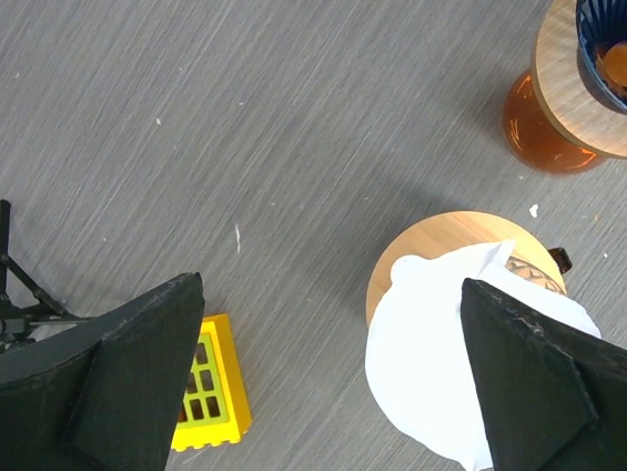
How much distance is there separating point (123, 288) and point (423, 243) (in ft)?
0.915

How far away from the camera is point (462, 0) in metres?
0.368

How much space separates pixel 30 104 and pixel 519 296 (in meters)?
0.447

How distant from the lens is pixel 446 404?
0.713 ft

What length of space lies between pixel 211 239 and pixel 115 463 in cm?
32.7

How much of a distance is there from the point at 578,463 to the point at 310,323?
33.2cm

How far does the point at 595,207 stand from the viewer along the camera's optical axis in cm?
35.5

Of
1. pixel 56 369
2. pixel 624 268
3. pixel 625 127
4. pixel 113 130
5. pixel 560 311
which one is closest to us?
pixel 56 369

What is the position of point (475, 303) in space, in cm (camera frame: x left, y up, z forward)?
(-4.5, -1.9, 13.1)

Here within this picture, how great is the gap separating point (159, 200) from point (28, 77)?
0.170 metres

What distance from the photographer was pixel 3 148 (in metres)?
0.451

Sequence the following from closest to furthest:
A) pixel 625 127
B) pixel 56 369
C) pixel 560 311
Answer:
pixel 56 369 < pixel 560 311 < pixel 625 127

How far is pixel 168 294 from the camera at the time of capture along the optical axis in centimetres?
12.5

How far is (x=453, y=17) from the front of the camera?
1.214 feet

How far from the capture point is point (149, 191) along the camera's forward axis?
426 millimetres

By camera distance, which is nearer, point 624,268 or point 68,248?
point 624,268

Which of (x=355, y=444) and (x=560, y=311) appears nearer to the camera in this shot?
(x=560, y=311)

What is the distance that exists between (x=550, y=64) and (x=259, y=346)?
11.94 inches

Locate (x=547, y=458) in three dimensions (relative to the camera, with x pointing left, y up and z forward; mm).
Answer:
(-44, -41, 87)

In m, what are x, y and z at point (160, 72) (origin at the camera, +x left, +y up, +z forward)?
(0.132, 0.141, 0.419)

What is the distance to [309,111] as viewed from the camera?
396 millimetres

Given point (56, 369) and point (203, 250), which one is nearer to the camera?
point (56, 369)

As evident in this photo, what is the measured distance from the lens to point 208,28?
0.409m
